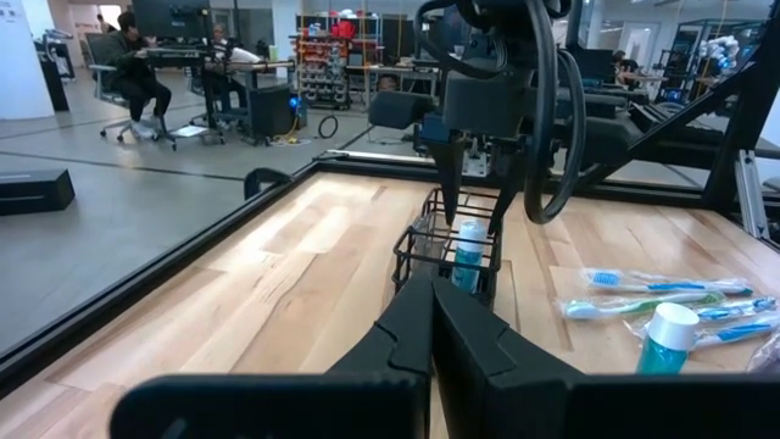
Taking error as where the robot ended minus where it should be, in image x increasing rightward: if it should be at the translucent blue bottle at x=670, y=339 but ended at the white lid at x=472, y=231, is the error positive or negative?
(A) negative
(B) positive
(A) negative
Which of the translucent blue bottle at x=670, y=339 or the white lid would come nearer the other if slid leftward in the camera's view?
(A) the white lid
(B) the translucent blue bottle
(B) the translucent blue bottle
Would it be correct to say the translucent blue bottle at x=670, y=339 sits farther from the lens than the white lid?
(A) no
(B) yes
(A) no
